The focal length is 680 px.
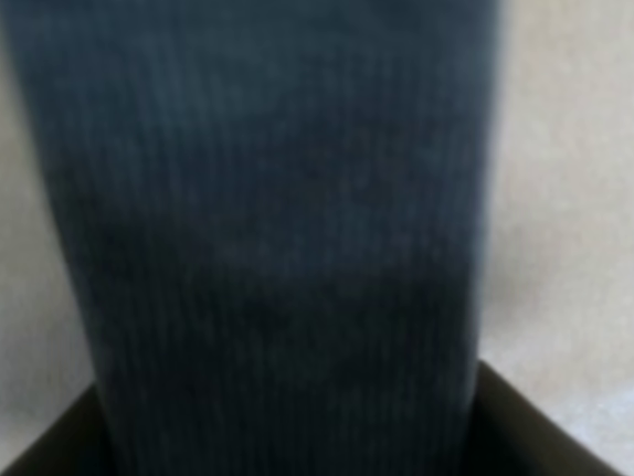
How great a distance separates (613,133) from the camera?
10.6 cm

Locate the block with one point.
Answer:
(273, 224)

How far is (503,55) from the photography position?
0.099 metres

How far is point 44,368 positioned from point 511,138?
90 millimetres

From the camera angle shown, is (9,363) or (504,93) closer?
(504,93)

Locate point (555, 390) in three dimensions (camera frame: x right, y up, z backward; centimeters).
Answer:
(4.7, -3.0, -13.3)

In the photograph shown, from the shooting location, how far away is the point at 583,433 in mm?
139

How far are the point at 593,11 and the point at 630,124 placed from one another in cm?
1.9

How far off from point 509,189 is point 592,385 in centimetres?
4.9

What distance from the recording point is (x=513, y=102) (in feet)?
0.338

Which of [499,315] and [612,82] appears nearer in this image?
[612,82]

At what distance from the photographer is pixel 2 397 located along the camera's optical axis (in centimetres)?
12.7

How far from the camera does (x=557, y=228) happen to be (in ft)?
0.375

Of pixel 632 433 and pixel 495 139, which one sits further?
pixel 632 433

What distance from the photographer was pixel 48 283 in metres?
0.115

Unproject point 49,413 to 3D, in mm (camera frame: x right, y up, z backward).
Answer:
(-51, -33, -129)

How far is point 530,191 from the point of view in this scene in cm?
11.1
